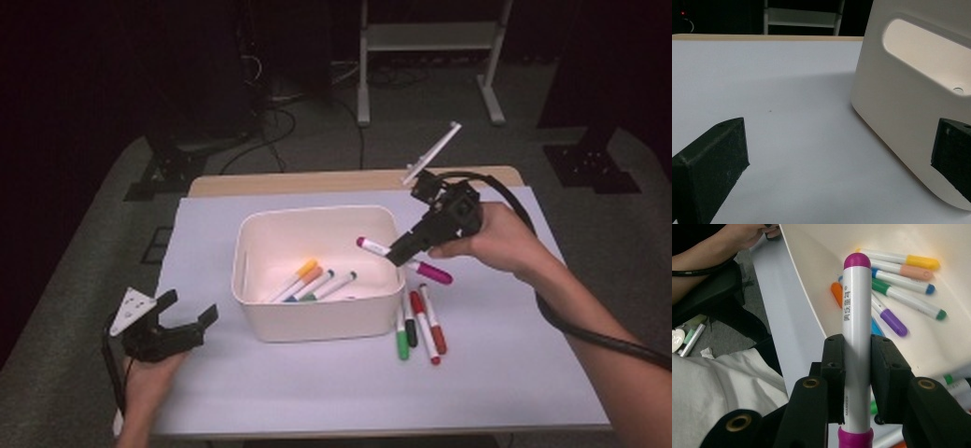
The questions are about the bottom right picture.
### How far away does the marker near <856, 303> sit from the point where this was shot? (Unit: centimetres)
9.0 centimetres.

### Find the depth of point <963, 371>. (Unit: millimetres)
251 millimetres.

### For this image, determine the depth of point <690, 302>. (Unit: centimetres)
44.2 centimetres.

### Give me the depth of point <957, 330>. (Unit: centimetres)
25.9 centimetres.

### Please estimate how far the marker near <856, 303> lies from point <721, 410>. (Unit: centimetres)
40.4 centimetres.

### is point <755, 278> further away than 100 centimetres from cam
Yes.

